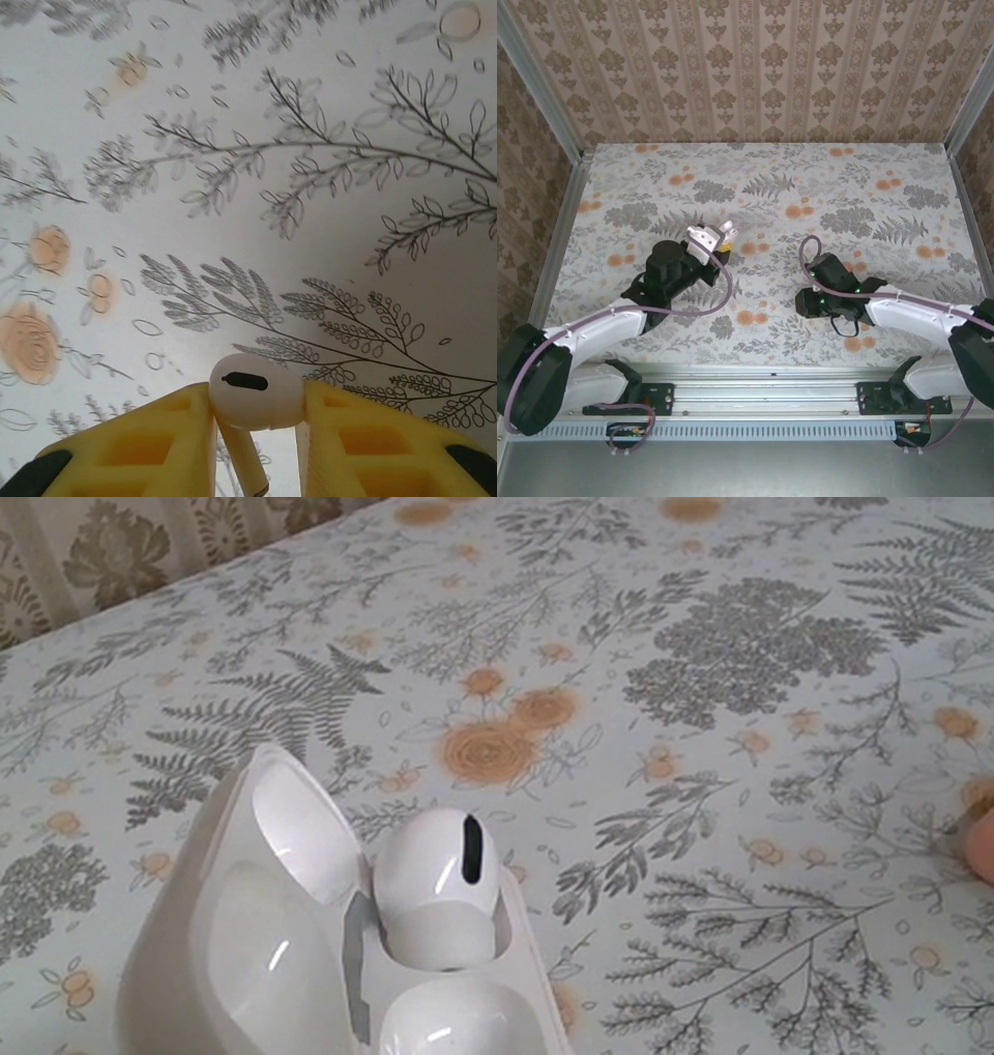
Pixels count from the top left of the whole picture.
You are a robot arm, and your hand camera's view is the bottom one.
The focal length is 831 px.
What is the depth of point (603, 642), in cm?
44.4
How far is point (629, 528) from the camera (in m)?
0.541
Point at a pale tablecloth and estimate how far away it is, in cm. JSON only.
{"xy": [783, 624], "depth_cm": 44.5}
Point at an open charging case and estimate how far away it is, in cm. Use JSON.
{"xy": [401, 1030], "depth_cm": 7.7}
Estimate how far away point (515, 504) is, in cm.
58.0
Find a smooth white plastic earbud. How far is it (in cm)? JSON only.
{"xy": [441, 884], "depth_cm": 9.2}
